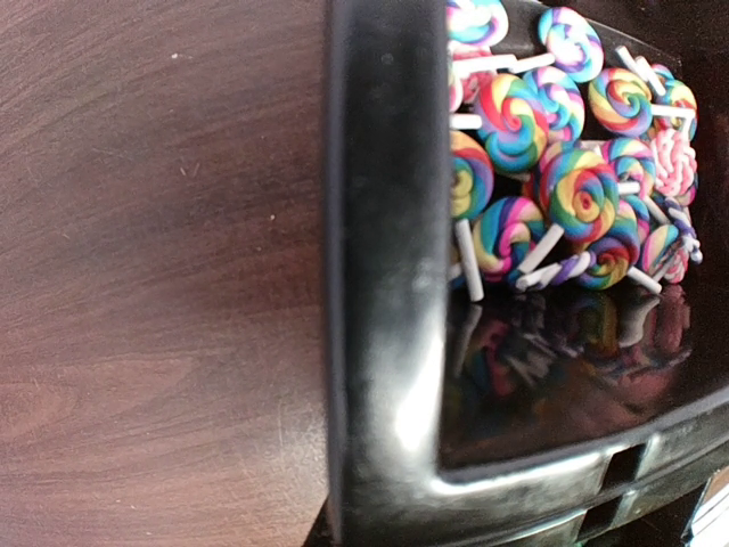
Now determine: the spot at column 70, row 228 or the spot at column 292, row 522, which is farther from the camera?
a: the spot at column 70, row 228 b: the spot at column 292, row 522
b
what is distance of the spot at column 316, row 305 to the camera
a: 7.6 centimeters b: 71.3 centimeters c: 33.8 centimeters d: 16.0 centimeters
d
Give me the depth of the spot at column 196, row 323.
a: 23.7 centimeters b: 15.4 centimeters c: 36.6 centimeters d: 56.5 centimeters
b
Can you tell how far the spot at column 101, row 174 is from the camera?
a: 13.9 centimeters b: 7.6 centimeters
a
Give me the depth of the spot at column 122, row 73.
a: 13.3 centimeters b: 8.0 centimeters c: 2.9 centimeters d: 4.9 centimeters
a
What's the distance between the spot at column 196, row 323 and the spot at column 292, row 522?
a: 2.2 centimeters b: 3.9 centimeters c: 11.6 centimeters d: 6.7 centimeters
c
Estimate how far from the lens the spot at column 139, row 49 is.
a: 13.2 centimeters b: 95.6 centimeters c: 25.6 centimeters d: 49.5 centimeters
a
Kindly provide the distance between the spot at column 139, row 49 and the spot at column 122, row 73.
1.4 centimeters.
